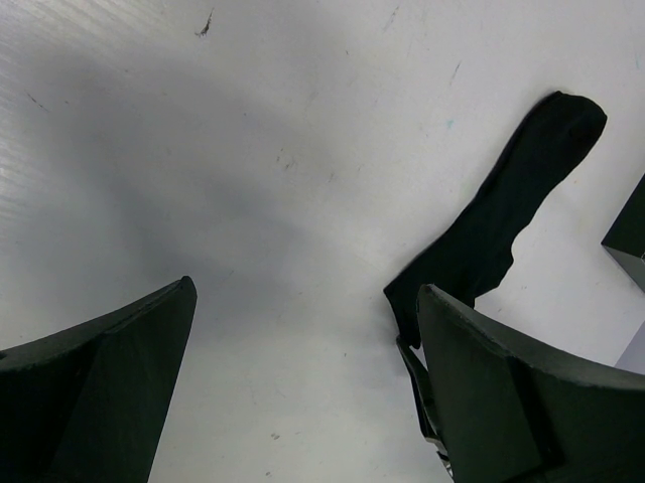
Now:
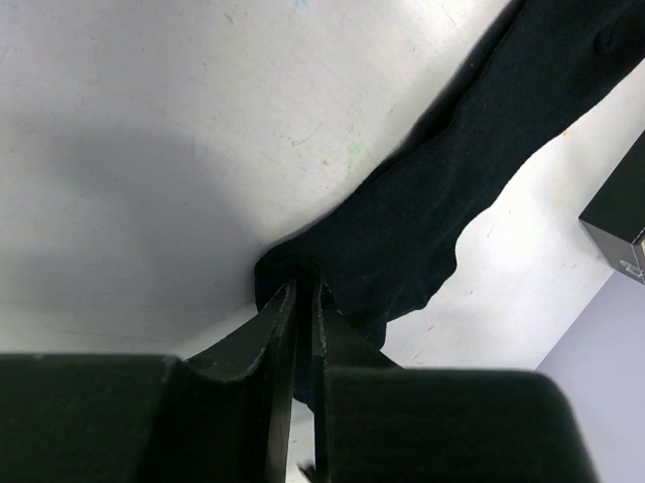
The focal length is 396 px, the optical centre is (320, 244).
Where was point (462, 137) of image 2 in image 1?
[505, 189]
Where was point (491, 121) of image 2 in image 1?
[519, 181]
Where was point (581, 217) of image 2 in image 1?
[602, 243]
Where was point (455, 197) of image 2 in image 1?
[505, 222]
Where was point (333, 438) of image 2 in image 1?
on the gripper
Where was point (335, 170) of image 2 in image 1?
[447, 206]
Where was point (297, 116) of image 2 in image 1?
[434, 183]
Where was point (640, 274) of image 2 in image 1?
out of view
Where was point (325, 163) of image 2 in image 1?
[443, 203]
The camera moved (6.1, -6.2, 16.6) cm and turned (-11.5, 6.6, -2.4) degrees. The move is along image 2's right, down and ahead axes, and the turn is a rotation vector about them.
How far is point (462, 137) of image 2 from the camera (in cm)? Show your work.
Same point in image 1: (505, 189)
Lens distortion: small
With the camera's turn undone = (505, 189) rotated by (11.5, -6.6, 2.4) degrees = (463, 116)
Shift in y = 116 - 137 = -21 px
Pixels from centre = 116 - 244 = -128 px
Depth = (focal length * move down - pixels from centre * move ahead) / shift = (396 * (-6.2) - (-128) * 16.6) / (-21) = (-2455.2 - (-2124.8)) / (-21) = -330.4 / (-21) = 15.7 cm
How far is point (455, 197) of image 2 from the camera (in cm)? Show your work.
Same point in image 1: (505, 222)
Lens distortion: small
With the camera's turn undone = (505, 222) rotated by (11.5, -6.6, 2.4) degrees = (459, 150)
Shift in y = 150 - 197 = -47 px
Pixels from centre = 150 - 244 = -94 px
Depth = (focal length * move down - pixels from centre * move ahead) / shift = (396 * (-6.2) - (-94) * 16.6) / (-47) = (-2455.2 - (-1560.4)) / (-47) = -894.8 / (-47) = 19.0 cm
